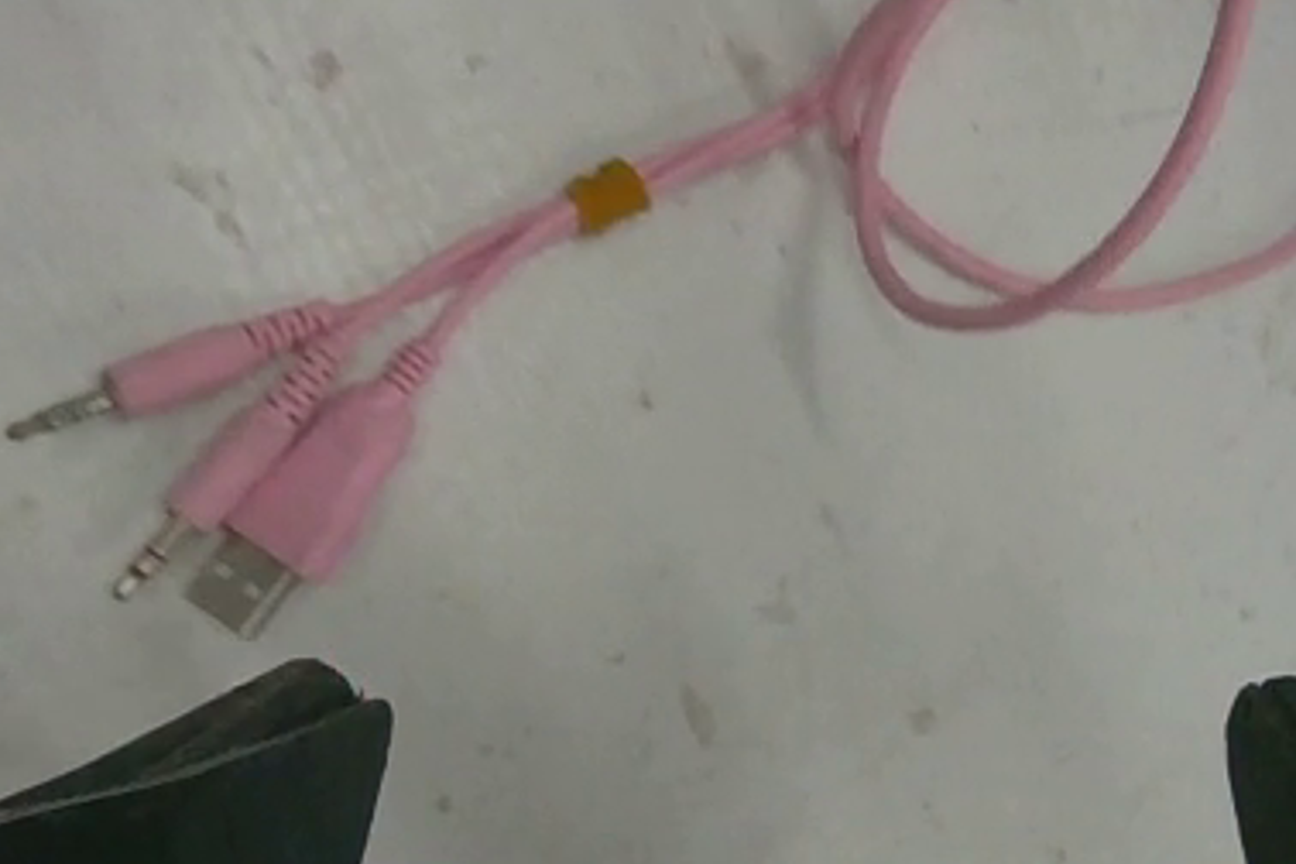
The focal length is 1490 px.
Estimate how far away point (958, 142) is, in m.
0.273
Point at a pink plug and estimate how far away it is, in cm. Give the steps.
Position in the image: (296, 522)
Opposite edges: (215, 617), (428, 380)
Apparent span = sqrt((428 - 215)**2 + (617 - 380)**2) = 319 px
True span ~ 4.9 cm
Depth = focal length * true span / apparent span = 1490 * 4.9 / 319 = 22.9 cm
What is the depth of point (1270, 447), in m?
0.309
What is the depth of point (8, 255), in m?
0.212
